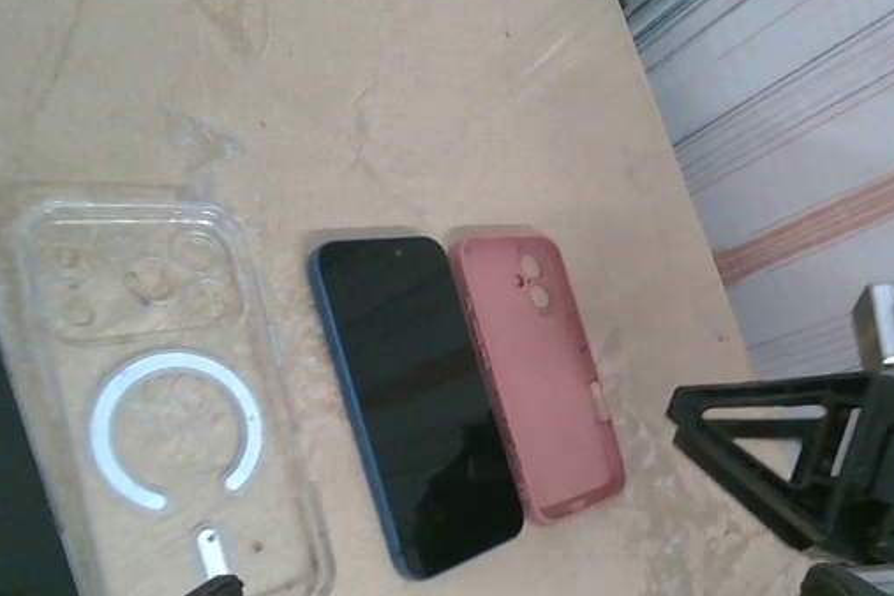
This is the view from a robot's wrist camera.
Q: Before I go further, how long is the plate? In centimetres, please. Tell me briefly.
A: No plate in view, so I can't say.
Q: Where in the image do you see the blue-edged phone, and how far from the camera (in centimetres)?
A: (417,406), 29.9 cm
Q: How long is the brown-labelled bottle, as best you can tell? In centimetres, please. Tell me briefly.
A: I can't tell, because I don't see any brown-labelled bottle.
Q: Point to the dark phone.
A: (9,549)
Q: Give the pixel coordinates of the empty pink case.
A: (538,372)
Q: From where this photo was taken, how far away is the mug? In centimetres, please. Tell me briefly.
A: The camera can't see the mug from here.
